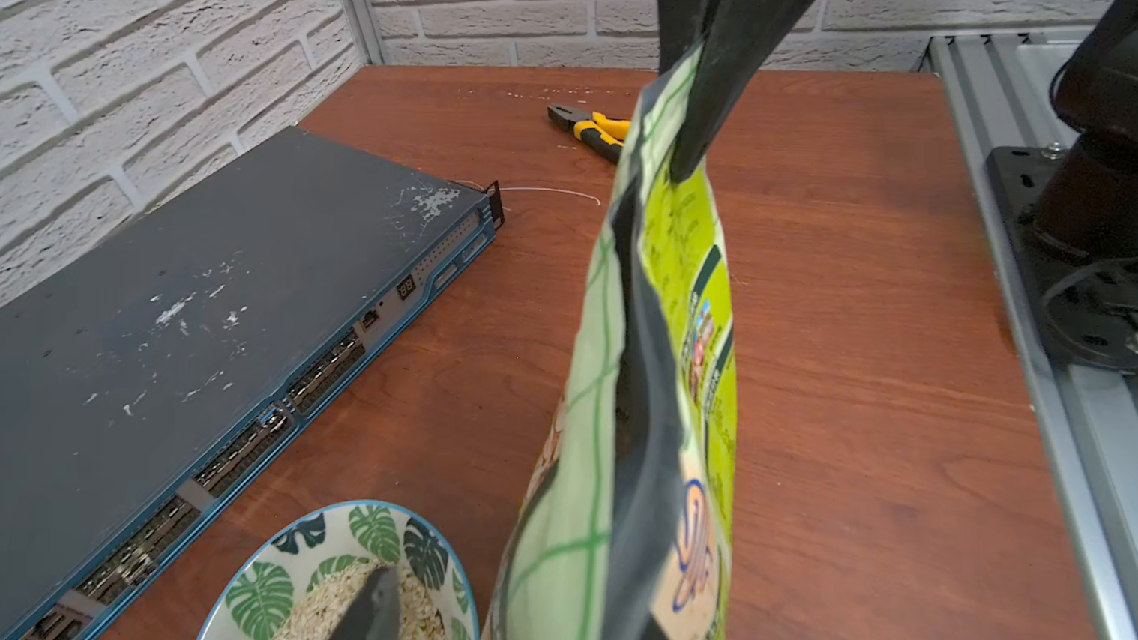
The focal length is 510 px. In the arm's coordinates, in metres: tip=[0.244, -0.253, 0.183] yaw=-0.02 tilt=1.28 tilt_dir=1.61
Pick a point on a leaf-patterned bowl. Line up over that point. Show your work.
Leaf-patterned bowl: at (353, 532)
Where the gripper would land: below the picture
Offset right in the picture ≈ -0.096 m
Offset up in the picture ≈ 0.069 m
Picture right, in the arm's axes = (cos(yaw), sin(yaw)) = (cos(-0.02), sin(-0.02)) = (1.000, -0.020)
Picture up, in the arm's axes = (-sin(yaw), cos(yaw)) = (0.020, 1.000)
Move = offset right · picture right + offset up · picture up = -0.096 · (1.000, -0.020) + 0.069 · (0.020, 1.000) = (-0.095, 0.071) m
New position = tip + move = (0.244, -0.253) + (-0.095, 0.071) = (0.149, -0.182) m
Distance to move = √((-0.095)² + 0.071²) = 0.119 m
Lined up to begin with (within 0.02 m)? 0.119 ≥ 0.02, so no
